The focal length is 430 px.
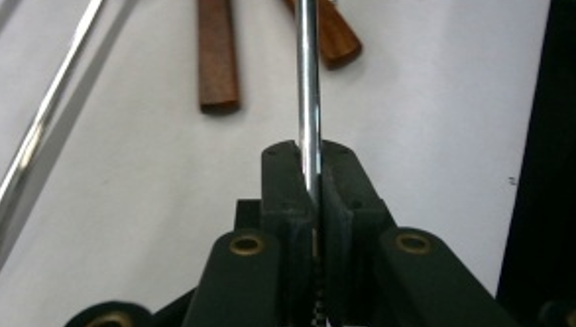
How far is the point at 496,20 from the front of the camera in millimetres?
178

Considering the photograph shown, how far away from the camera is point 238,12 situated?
180 mm

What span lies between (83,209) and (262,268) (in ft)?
0.376

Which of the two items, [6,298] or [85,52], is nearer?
[6,298]

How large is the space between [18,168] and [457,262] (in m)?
0.160

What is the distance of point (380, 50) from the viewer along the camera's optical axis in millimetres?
174

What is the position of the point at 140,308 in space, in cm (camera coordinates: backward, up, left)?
(-6.0, -2.0, 2.1)

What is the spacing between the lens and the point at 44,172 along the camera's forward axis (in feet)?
0.525

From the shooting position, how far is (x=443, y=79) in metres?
0.170

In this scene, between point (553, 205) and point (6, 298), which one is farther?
point (553, 205)

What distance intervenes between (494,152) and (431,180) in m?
0.026

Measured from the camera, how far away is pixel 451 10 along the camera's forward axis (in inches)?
7.07

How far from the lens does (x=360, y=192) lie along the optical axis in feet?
0.280

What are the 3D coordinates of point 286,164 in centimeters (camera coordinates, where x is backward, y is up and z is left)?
(-9.8, 0.0, 0.1)

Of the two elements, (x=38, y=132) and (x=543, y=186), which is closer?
(x=38, y=132)

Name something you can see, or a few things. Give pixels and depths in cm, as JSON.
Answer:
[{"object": "spoon", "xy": [50, 107], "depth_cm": 16.7}]

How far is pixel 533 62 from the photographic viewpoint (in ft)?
0.565

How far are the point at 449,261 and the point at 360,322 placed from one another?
0.072 feet
